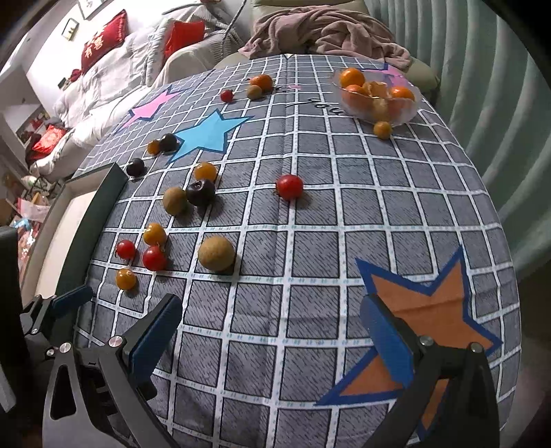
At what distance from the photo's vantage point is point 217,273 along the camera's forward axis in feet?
0.518

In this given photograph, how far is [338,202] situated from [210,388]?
0.175 metres

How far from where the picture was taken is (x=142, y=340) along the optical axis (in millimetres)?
68

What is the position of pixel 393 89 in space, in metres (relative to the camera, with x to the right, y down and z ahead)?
(0.148, -0.175, 0.177)

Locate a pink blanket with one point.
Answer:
[320,31]

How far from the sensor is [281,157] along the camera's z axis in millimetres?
208

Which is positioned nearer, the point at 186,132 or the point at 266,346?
the point at 266,346

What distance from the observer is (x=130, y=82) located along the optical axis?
3.560 ft

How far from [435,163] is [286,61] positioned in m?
0.438

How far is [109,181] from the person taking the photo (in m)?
0.213

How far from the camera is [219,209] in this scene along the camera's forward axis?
18.9 centimetres

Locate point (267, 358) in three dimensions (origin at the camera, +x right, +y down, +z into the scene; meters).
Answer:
(-0.002, 0.079, 0.120)

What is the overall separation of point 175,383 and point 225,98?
38.6 centimetres

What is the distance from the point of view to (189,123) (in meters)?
0.293

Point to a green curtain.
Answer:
(482, 86)

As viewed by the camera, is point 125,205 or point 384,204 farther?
point 125,205

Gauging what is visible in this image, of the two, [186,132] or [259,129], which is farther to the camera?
[186,132]

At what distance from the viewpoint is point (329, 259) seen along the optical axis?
148 millimetres

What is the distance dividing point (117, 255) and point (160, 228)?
74mm
